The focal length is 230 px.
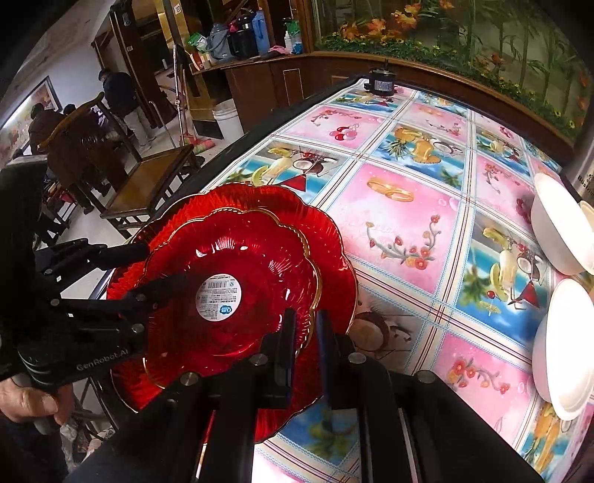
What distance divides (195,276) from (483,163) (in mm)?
414

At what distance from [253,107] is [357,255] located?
1.614m

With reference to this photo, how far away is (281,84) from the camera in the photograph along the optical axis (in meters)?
1.136

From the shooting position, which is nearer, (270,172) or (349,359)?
(349,359)

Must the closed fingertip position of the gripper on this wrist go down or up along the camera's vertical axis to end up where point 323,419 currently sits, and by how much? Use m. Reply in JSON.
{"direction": "down", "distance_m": 0.076}

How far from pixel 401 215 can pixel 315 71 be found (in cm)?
137.0

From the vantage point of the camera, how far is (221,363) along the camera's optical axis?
5.98 inches

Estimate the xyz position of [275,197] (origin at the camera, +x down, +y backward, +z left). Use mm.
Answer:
(-49, -184, 23)

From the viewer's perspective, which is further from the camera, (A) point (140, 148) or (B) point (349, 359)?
(A) point (140, 148)

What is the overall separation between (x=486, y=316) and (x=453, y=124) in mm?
379

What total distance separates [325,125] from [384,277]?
0.272 metres

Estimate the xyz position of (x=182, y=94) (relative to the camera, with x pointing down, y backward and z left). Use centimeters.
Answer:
(-142.8, -143.2, 106.8)

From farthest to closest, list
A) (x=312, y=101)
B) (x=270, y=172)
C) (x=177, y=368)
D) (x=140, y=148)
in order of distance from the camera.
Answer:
(x=140, y=148) > (x=312, y=101) > (x=270, y=172) > (x=177, y=368)

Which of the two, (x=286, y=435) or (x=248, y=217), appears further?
(x=248, y=217)

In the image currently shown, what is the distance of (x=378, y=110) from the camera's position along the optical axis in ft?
1.147

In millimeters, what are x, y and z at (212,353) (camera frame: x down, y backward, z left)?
(76, -157, 70)

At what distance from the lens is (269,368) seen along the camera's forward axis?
0.252 feet

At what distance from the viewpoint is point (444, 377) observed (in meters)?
0.129

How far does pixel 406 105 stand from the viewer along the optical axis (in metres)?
0.363

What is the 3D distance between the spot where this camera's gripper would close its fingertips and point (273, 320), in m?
0.047

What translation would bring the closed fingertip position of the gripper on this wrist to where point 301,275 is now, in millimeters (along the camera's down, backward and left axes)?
(-22, -34, 2)

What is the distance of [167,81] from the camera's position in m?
2.426

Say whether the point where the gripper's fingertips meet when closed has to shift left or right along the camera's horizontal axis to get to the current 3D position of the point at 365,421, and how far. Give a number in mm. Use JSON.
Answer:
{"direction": "right", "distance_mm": 16}

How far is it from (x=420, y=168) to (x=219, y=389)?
301 millimetres

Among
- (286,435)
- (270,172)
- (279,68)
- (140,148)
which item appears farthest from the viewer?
(140,148)

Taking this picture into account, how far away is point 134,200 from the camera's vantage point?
76.4 cm

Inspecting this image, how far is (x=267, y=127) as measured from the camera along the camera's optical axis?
0.345 m
